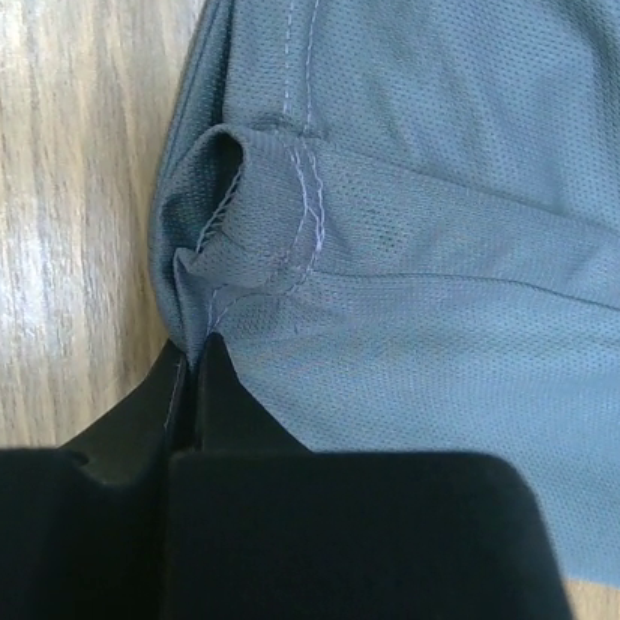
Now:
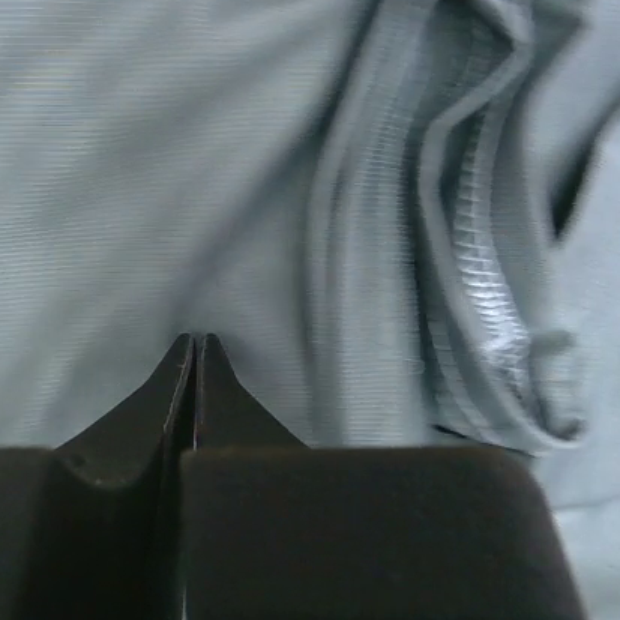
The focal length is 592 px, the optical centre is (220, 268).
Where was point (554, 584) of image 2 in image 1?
on the gripper
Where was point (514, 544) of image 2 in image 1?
on the gripper
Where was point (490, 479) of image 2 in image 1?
on the gripper
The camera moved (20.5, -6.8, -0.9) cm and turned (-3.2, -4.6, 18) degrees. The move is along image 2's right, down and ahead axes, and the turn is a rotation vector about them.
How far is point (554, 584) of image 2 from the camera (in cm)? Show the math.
Same point in image 1: it moves with the camera, so can't triangulate
Estimated depth ≈ 2.9 cm
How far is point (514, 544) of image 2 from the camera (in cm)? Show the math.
Same point in image 1: it moves with the camera, so can't triangulate
Estimated depth ≈ 3.0 cm
